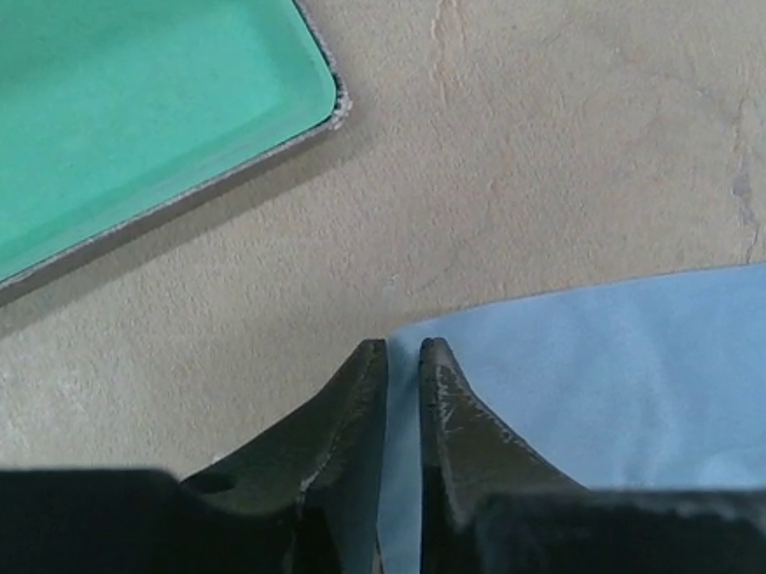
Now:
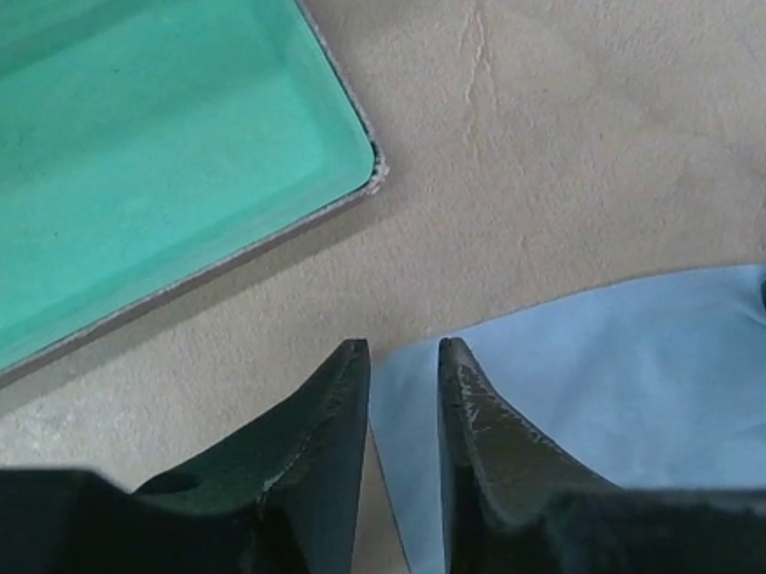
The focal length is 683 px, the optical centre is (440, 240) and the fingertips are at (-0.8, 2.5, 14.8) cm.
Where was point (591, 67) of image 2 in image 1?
[561, 4]
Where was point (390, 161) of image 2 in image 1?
[354, 96]
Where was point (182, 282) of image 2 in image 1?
[129, 223]
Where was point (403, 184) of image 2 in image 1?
[367, 123]
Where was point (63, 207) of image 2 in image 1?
out of view
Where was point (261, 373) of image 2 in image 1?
[218, 325]
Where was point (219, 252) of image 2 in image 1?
[169, 192]
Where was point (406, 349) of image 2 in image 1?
[372, 296]
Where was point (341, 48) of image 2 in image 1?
out of view
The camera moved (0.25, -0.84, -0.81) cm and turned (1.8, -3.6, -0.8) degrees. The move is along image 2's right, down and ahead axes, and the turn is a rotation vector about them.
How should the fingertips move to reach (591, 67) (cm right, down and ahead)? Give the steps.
Match in image 1: (561, 4)
Lens distortion: small
Corrected for the turn = (561, 4) rotated by (-1.8, 3.6, 0.8) degrees = (607, 27)
Disparity in y = 27 - 67 = -40 px
Pixels from centre = 27 - 240 = -213 px
Depth = (focal length * move down - pixels from centre * move ahead) / disparity = (683 * (-0.84) - (-213) * (-0.81)) / (-40) = (-573.72 - 172.53) / (-40) = -746.25 / (-40) = 18.7 cm
Right of the camera = (x - centre x) * depth / focal length = (591 - 440) * 18.7 / 683 = 4.1 cm
Down from the camera = (y - centre y) * depth / focal length = (67 - 240) * 18.7 / 683 = -4.7 cm
From the fingertips = (right, down, depth) - fingertips = (4.1, -4.7, 18.7) - (-0.8, 2.5, 14.8) = (4.9, -7.2, 3.9) cm
Between the fingers? no
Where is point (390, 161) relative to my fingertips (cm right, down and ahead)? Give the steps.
Match in image 1: (354, 96)
Lens distortion: small
Corrected for the turn = (354, 96) rotated by (-1.8, 3.6, 0.8) degrees = (400, 118)
Disparity in y = 118 - 161 = -43 px
Pixels from centre = 118 - 240 = -122 px
Depth = (focal length * move down - pixels from centre * move ahead) / disparity = (683 * (-0.84) - (-122) * (-0.81)) / (-43) = (-573.72 - 98.82) / (-43) = -672.54 / (-43) = 15.6 cm
Right of the camera = (x - centre x) * depth / focal length = (390 - 440) * 15.6 / 683 = -1.1 cm
Down from the camera = (y - centre y) * depth / focal length = (161 - 240) * 15.6 / 683 = -1.8 cm
From the fingertips = (right, down, depth) - fingertips = (-1.1, -1.8, 15.6) - (-0.8, 2.5, 14.8) = (-0.3, -4.3, 0.8) cm
Between the fingers? no
